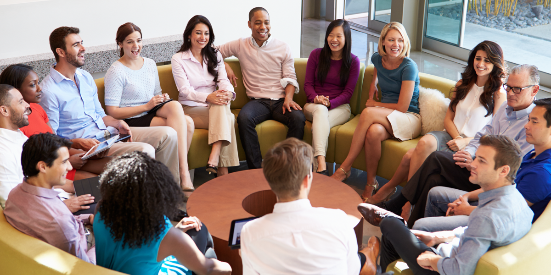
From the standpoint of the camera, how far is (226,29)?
5.70m

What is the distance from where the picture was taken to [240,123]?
11.6 ft

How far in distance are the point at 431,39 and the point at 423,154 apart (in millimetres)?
5041

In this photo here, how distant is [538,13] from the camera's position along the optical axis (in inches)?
234

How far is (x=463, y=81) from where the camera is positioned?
305 centimetres

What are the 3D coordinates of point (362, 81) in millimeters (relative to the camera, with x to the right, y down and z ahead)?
(758, -486, 3770)

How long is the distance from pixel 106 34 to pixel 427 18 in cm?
525

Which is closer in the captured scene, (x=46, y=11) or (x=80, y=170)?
(x=80, y=170)

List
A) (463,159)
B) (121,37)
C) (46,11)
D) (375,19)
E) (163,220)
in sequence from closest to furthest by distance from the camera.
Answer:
(163,220)
(463,159)
(121,37)
(46,11)
(375,19)

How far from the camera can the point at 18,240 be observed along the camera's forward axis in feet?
5.59

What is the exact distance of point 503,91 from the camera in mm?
2902

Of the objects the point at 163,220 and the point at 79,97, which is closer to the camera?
the point at 163,220

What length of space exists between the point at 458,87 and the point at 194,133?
2.03 metres

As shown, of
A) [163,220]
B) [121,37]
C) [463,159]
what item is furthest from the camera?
[121,37]

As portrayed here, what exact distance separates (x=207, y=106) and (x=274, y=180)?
2.26 meters

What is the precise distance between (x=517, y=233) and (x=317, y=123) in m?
1.90

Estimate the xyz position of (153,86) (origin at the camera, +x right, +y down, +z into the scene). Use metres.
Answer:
(-0.98, -0.41, 3.49)

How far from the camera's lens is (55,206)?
1748 mm

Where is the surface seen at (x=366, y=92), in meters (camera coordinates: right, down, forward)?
(0.79, -0.39, 3.74)

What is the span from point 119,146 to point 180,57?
102 cm

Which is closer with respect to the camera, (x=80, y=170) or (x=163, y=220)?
(x=163, y=220)

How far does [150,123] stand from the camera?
341cm

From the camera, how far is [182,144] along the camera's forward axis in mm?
3303
